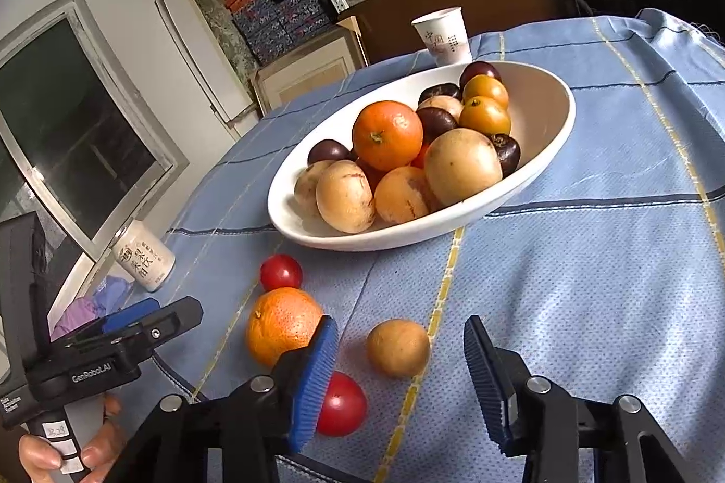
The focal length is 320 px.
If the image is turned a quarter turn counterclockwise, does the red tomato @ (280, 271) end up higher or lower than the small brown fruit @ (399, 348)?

lower

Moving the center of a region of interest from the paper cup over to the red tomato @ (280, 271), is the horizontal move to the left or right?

left

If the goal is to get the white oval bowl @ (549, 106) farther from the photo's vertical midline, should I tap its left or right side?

left

